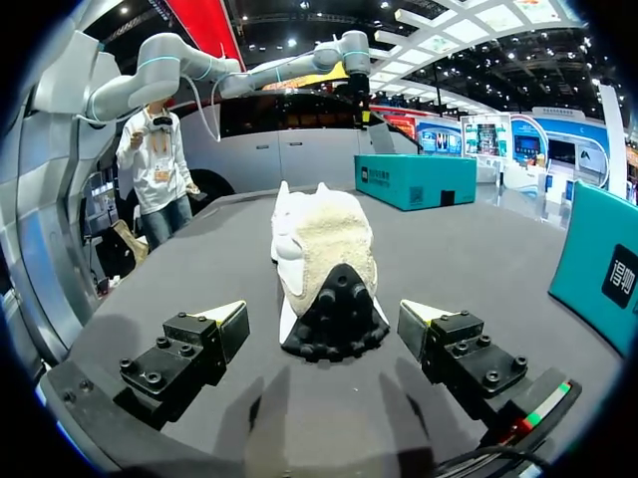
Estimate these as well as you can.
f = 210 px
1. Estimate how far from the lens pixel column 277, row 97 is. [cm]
229.6 cm
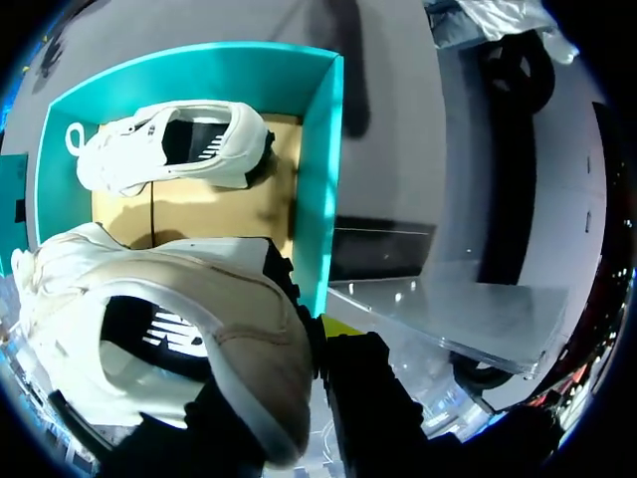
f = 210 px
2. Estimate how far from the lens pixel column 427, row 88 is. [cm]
29.0 cm
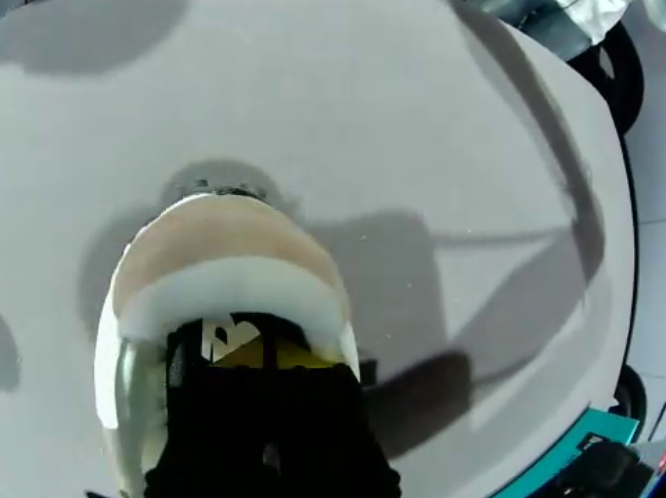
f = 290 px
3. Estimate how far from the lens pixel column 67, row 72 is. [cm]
11.8 cm
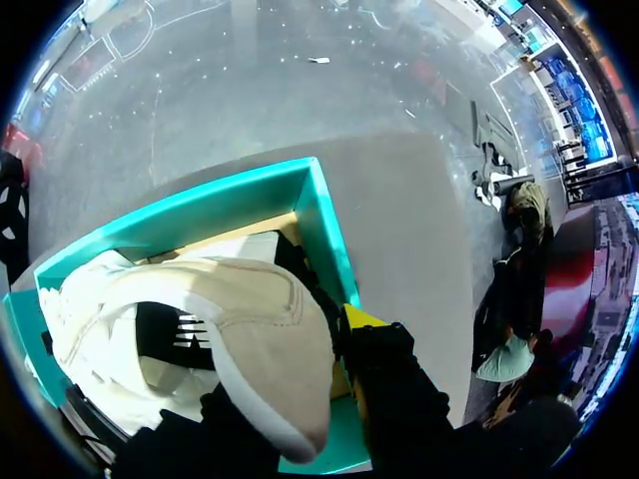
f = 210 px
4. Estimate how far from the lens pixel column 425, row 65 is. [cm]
138.1 cm
